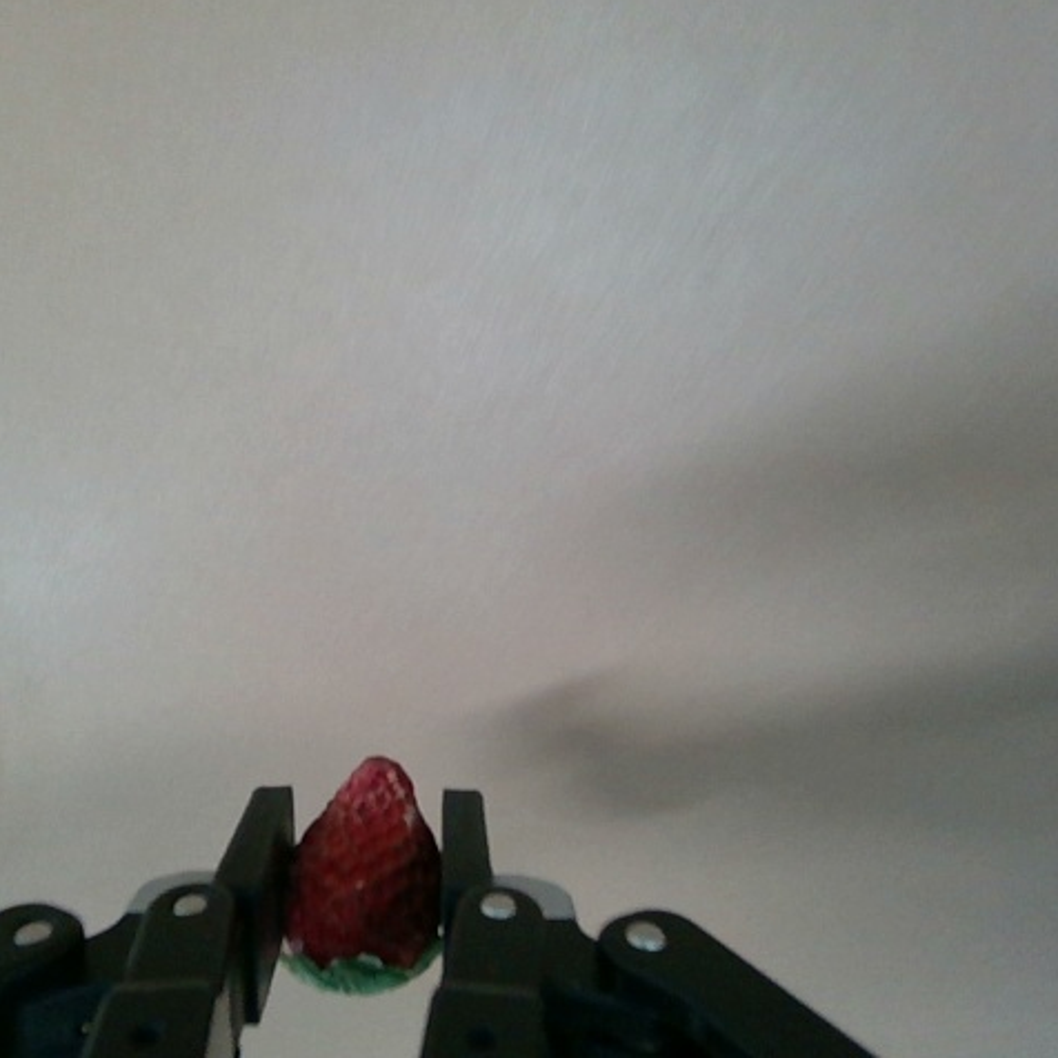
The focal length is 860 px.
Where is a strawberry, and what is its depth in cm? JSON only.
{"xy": [365, 885], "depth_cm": 13.5}
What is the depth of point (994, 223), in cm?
16.0
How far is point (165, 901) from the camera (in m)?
0.120
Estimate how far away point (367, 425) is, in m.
0.221
